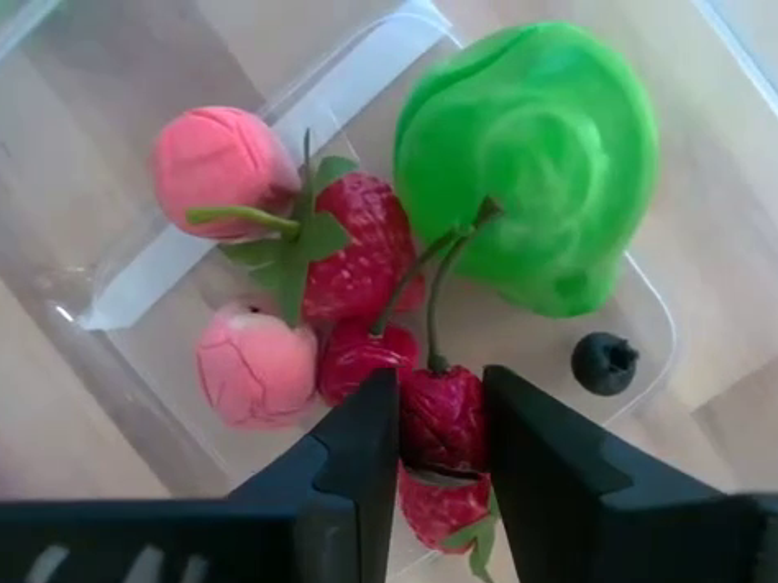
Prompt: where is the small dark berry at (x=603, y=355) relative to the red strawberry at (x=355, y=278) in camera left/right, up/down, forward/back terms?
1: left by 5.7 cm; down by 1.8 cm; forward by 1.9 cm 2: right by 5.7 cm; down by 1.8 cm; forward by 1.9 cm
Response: 2

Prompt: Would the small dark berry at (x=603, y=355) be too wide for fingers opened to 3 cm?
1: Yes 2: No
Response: 2

